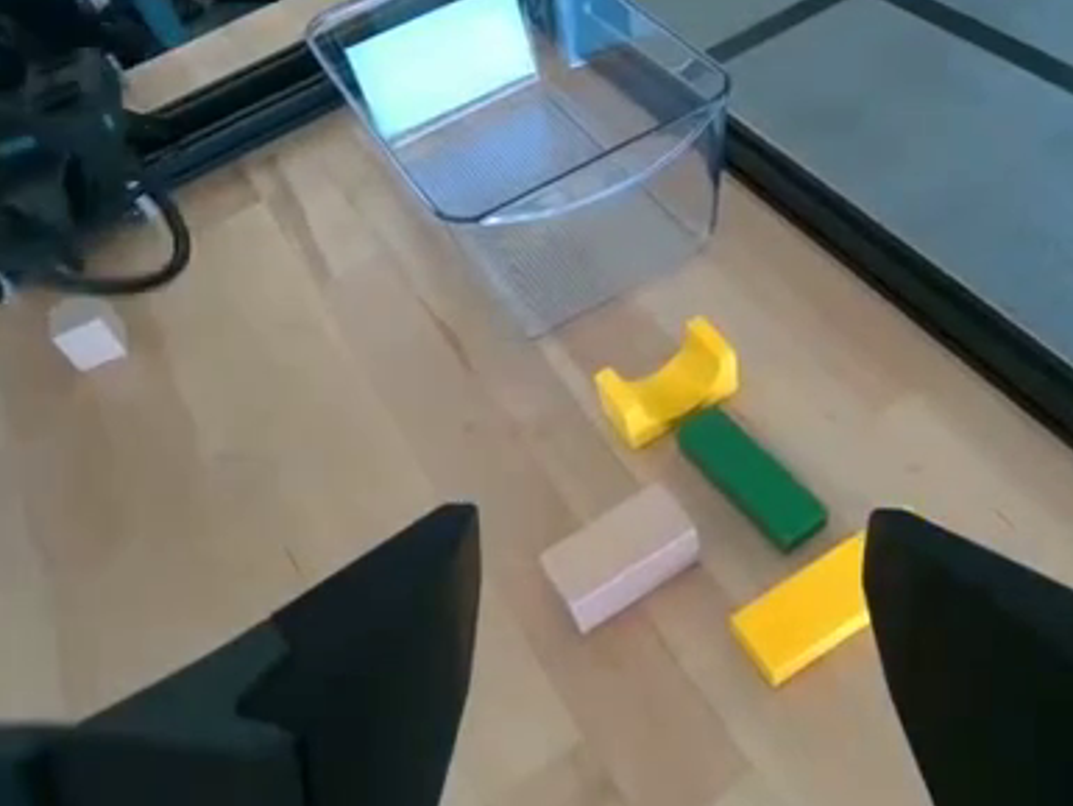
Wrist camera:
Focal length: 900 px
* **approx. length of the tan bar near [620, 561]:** 6.1 centimetres
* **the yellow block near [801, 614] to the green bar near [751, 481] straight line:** 6.6 centimetres
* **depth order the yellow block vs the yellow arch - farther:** The yellow arch
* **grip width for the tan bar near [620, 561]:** 3.6 centimetres
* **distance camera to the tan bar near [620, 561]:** 36.0 centimetres
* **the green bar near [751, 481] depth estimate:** 38.9 centimetres
